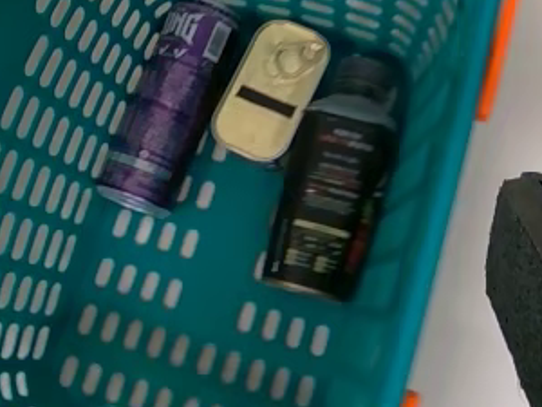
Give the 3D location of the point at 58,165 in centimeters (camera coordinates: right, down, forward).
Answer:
(-13.4, -2.5, 44.8)

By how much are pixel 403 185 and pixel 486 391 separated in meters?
0.116

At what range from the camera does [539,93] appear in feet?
1.215

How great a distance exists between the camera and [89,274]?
1.657 feet

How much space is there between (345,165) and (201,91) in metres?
0.113

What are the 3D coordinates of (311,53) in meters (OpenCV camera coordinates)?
(0.028, -0.103, 0.475)

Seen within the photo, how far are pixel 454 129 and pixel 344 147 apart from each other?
0.147 metres

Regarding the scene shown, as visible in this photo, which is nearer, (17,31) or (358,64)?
(17,31)

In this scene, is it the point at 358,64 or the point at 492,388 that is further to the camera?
the point at 358,64

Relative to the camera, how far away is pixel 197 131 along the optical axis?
0.486 m

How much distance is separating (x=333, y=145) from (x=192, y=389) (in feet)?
0.618

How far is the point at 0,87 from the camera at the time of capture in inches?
14.79

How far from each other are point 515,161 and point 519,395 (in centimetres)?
11.5

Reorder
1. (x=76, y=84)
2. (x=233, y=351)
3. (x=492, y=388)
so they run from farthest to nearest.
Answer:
(x=233, y=351), (x=76, y=84), (x=492, y=388)

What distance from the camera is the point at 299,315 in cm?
48.7

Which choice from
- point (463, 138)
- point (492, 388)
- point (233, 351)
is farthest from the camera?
point (233, 351)

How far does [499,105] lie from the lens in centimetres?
37.1

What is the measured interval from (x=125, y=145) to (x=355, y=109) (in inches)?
6.09

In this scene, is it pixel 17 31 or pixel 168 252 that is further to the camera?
pixel 168 252

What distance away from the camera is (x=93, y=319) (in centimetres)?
50.1

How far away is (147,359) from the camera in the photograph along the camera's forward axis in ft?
1.620

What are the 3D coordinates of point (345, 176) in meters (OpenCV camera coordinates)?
(0.047, -0.018, 0.443)

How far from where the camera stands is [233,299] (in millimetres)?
495
